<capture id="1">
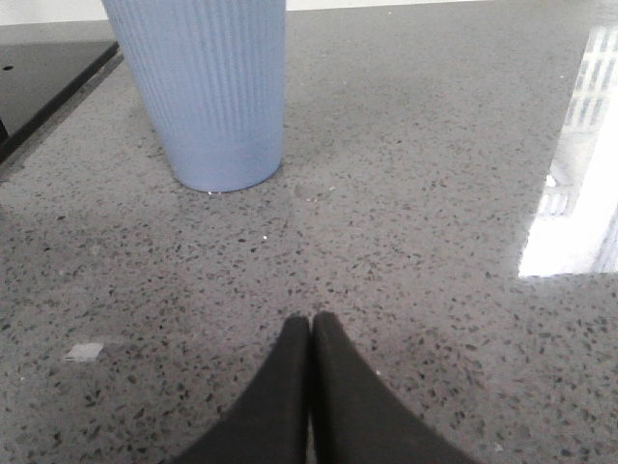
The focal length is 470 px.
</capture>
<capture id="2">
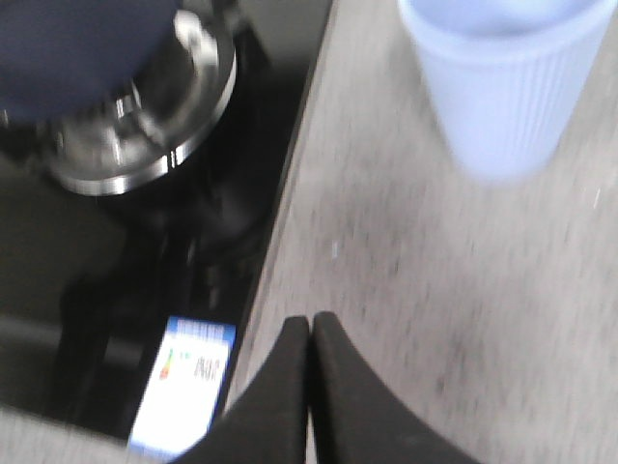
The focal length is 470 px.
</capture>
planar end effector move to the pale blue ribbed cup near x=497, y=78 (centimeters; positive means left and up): (-7.1, +5.8)
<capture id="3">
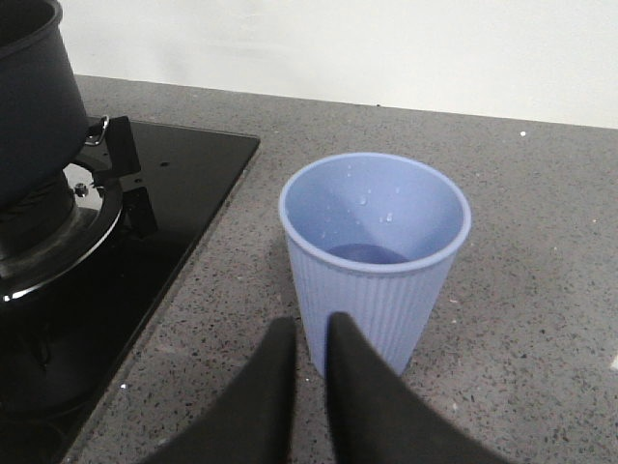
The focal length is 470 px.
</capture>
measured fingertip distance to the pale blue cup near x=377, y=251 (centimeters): 14.8
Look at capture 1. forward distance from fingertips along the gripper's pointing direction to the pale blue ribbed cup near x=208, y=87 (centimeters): 10.2
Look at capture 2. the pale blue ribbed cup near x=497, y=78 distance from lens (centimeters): 18.1
